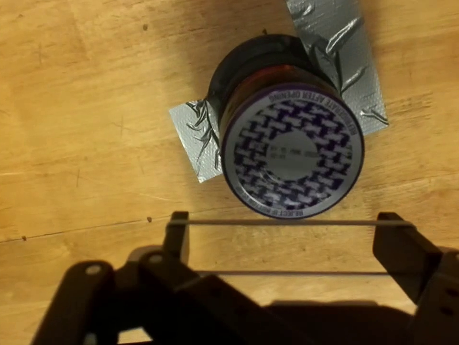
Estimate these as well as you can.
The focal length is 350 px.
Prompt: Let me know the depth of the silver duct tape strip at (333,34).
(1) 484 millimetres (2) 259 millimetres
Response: 2

